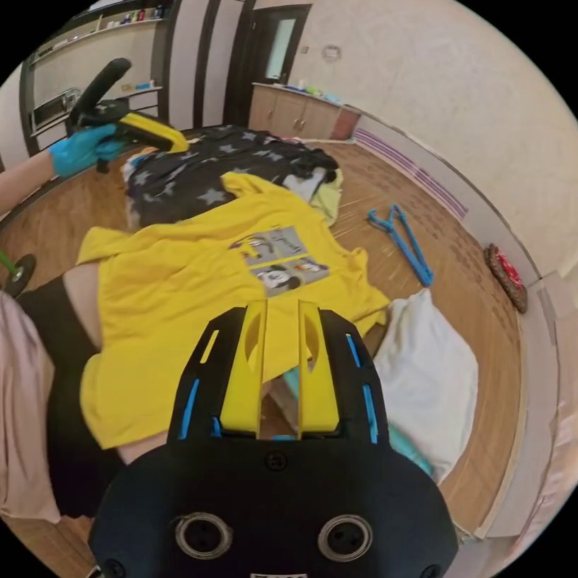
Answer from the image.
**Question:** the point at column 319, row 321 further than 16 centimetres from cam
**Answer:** no

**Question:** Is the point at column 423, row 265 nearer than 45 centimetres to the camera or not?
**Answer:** no

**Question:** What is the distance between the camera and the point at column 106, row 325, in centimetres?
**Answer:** I'd estimate 23.1 centimetres.

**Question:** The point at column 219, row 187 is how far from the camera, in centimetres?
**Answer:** I'd say 51.1 centimetres.

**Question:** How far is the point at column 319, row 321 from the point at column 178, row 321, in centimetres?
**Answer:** It comes to 27.3 centimetres.

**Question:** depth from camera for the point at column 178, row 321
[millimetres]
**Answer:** Maybe 287 millimetres.

